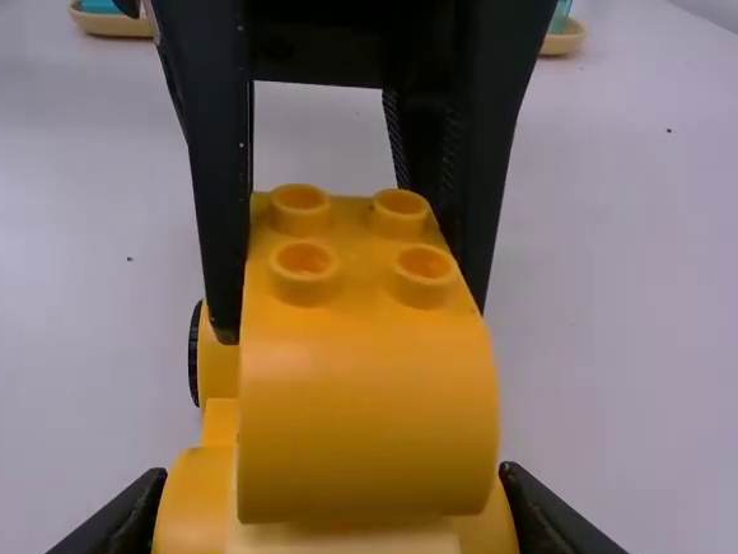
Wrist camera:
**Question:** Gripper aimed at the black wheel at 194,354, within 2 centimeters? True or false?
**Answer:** false

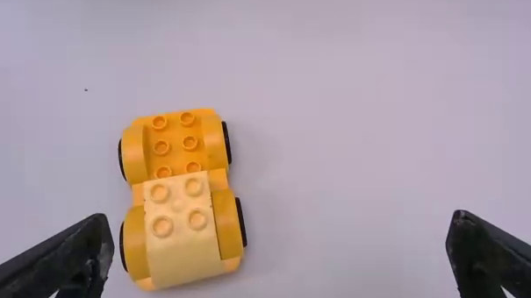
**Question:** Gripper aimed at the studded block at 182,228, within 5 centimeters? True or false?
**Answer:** false

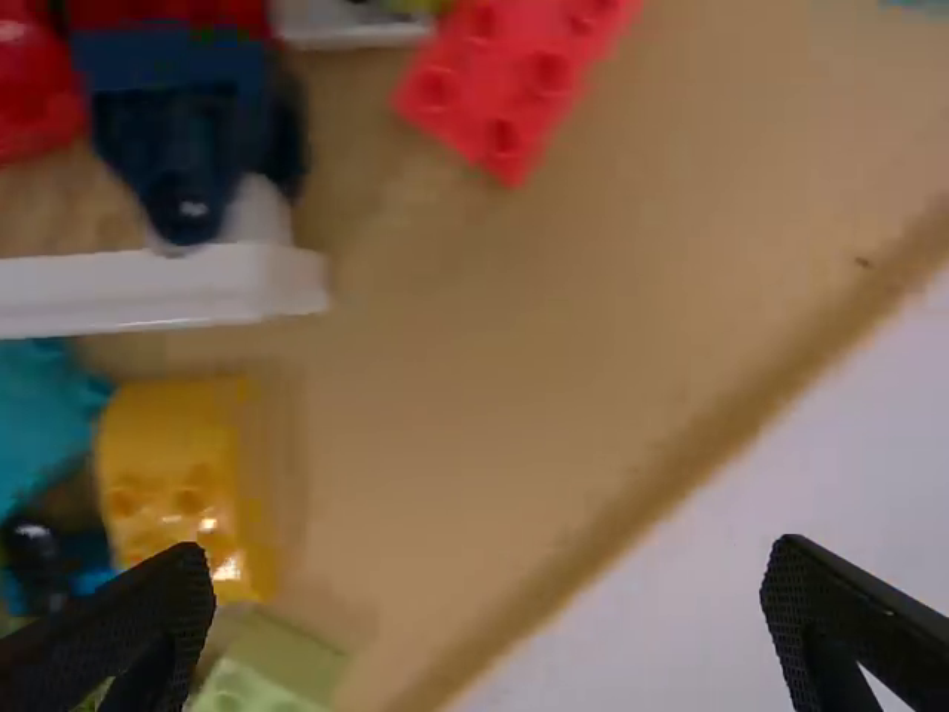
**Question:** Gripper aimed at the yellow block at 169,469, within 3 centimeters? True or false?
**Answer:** false

